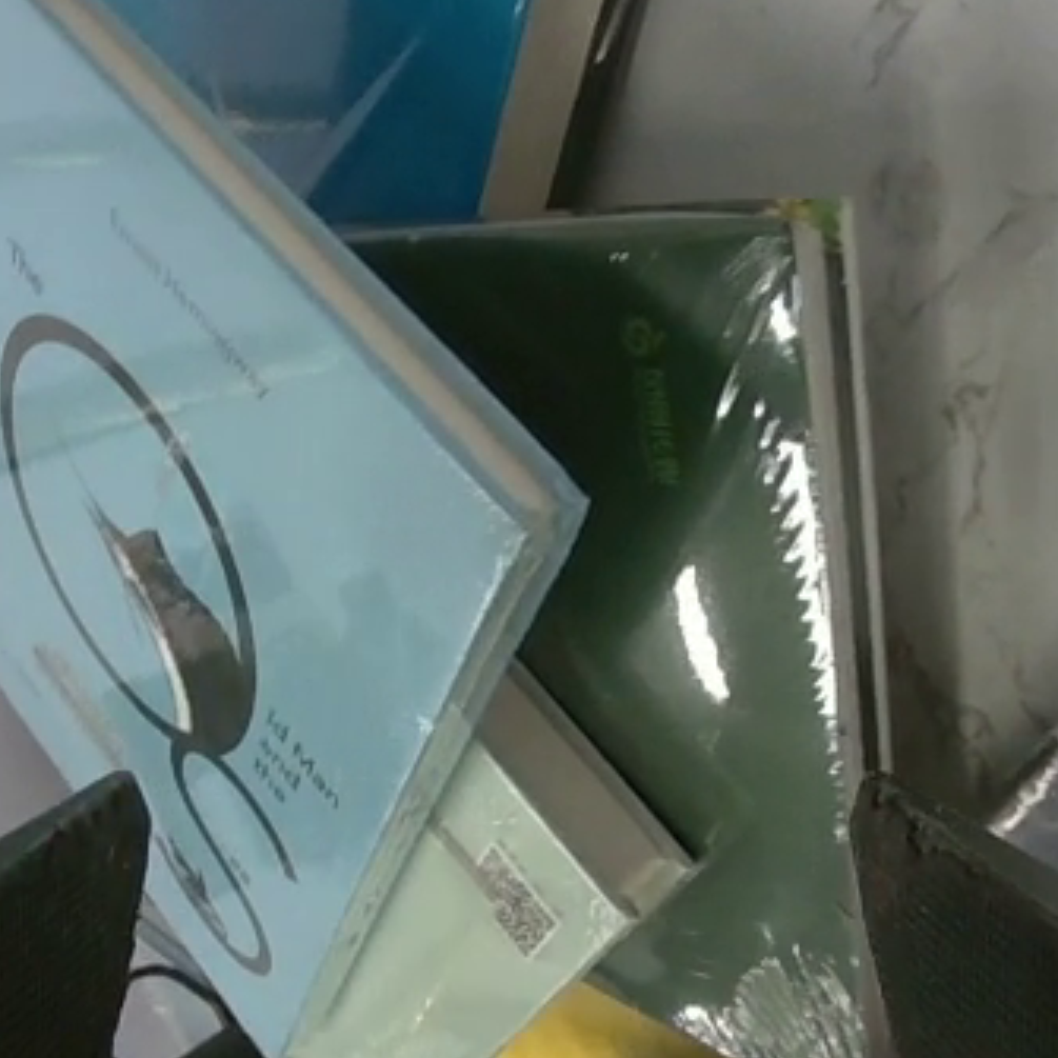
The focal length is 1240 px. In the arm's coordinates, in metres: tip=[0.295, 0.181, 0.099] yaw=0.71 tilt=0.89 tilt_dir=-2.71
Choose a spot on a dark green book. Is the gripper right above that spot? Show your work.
Dark green book: pixel (674, 345)
Spot straight below the gripper: (754, 644)
Gap right in the image ≈ -0.018 m
Gap up in the image ≈ 0.039 m
Image right, in the arm's axes = (cos(yaw), sin(yaw)) = (cos(0.71), sin(0.71)) = (0.758, 0.652)
Image up, in the arm's axes = (-sin(yaw), cos(yaw)) = (-0.652, 0.758)
Move = gap right · image right + gap up · image up = -0.018 · (0.758, 0.652) + 0.039 · (-0.652, 0.758) = (-0.039, 0.018) m
New position = tip + move = (0.295, 0.181) + (-0.039, 0.018) = (0.256, 0.199) m
Length of the move = √((-0.039)² + 0.018²) = 0.043 m
Lined up (within 0.02 m)? 0.043 ≥ 0.02, so no
